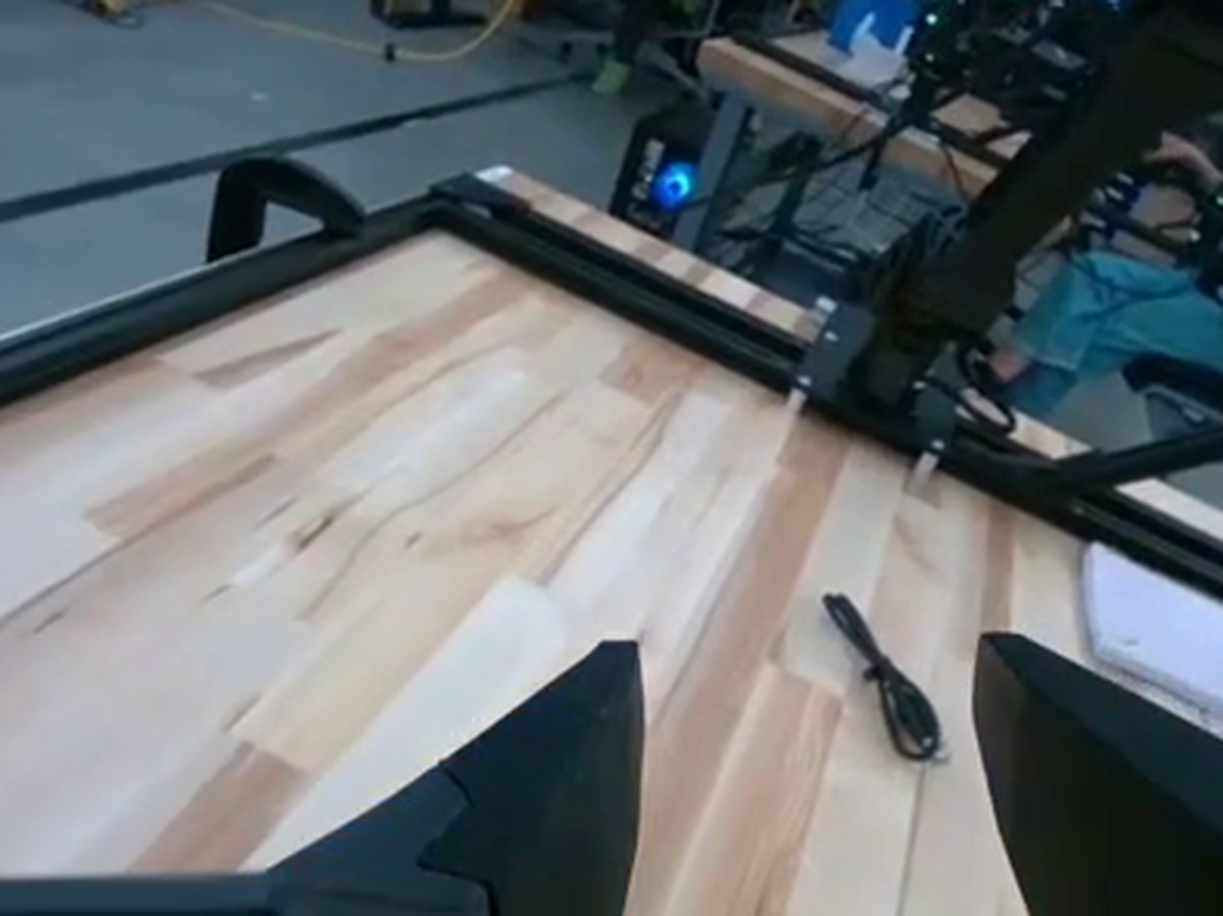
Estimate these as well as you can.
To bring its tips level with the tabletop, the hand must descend 246 millimetres.
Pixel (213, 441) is 0 millimetres above the tabletop.
